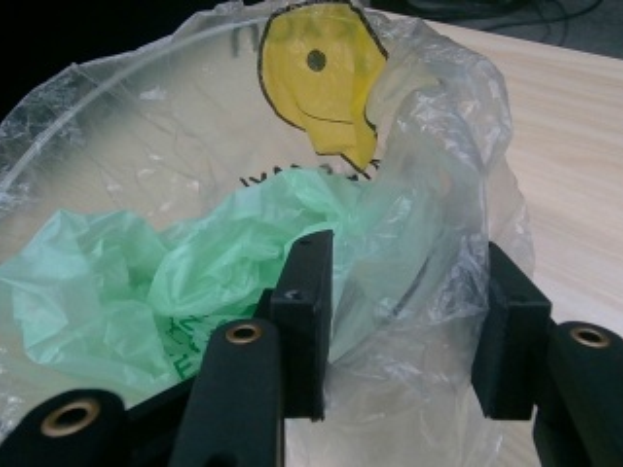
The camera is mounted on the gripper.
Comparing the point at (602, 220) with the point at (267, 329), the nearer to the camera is the point at (267, 329).
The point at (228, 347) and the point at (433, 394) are 4.2 centimetres apart.
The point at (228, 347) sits 6.5 centimetres from the camera.
